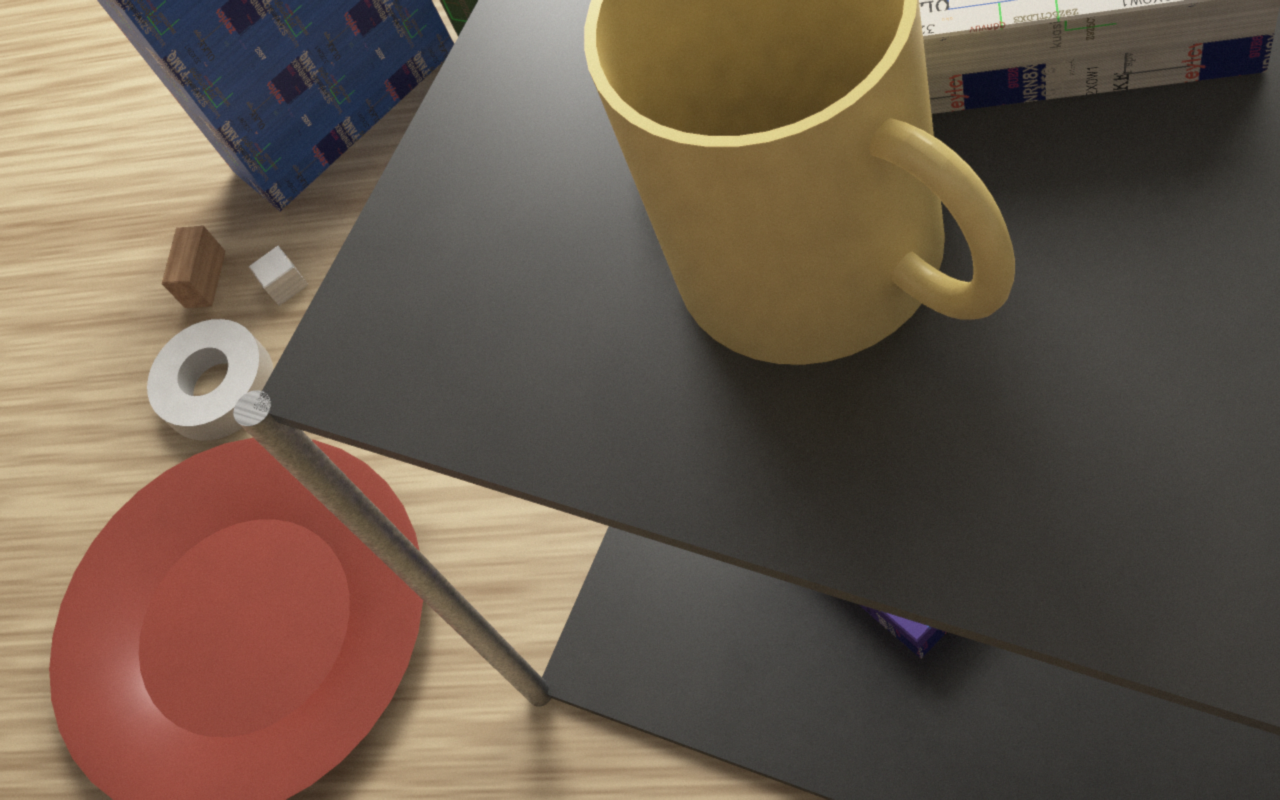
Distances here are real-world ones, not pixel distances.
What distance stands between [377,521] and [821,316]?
0.690 feet

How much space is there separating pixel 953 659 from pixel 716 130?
1.103 feet

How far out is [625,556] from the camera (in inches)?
29.61

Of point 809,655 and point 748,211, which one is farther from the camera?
point 809,655

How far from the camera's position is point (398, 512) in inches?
30.94

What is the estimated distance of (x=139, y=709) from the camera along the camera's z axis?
2.552 ft

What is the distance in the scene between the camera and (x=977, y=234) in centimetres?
35.0

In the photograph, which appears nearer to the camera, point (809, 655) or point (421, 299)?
point (421, 299)

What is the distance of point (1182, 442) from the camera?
392 millimetres

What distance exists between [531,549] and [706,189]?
44.0cm

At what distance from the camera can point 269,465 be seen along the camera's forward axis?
82.3cm

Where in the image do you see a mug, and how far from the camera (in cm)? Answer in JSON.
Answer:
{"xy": [805, 193], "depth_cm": 35.9}

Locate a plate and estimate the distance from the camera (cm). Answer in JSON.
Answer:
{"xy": [229, 633], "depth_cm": 78.9}

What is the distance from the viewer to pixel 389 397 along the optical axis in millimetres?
459

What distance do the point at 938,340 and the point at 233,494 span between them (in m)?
0.51

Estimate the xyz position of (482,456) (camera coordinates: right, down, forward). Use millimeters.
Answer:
(-47, 17, 441)

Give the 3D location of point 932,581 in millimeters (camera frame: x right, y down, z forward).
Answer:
(77, 48, 391)

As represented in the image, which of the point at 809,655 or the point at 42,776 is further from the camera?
the point at 42,776

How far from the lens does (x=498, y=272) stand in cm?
47.2
